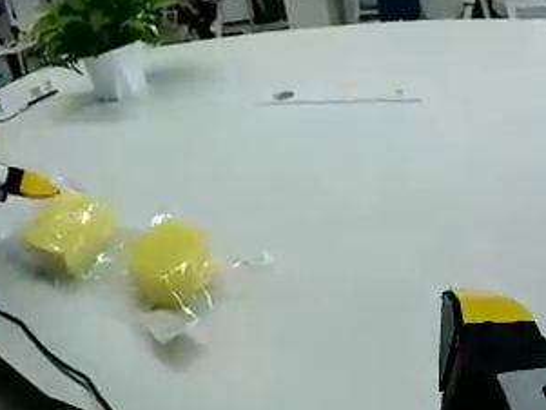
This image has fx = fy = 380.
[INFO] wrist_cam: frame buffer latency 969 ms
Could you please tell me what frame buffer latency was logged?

The logged frame buffer latency was 969 ms.

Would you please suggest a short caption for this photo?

Wrapped yellow items on a white table

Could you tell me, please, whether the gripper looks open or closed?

The gripper looks open, with its yellow-tipped fingers held wide apart.

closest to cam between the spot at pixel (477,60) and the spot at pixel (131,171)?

spot at pixel (131,171)

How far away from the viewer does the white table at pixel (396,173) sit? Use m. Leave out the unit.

0.438

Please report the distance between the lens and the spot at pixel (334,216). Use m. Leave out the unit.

0.393

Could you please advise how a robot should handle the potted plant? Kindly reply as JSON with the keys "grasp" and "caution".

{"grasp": "hold the white pot by its sides and keep it upright", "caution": "avoid pulling or crushing the leaves"}

